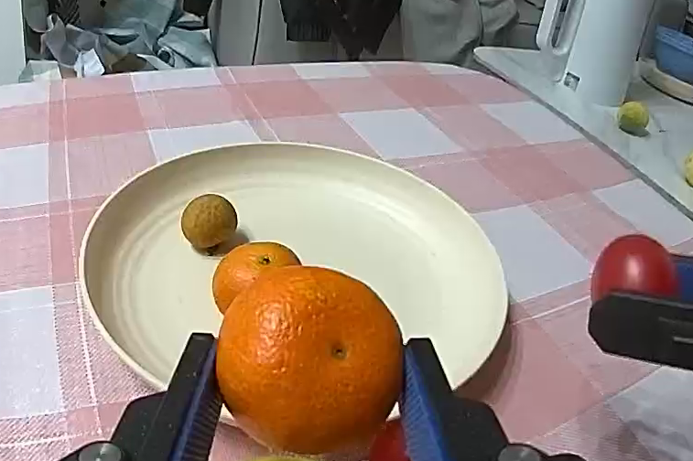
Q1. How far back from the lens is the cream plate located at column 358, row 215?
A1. 319mm.

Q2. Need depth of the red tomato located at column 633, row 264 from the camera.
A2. 156mm.

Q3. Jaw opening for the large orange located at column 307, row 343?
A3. 36mm.

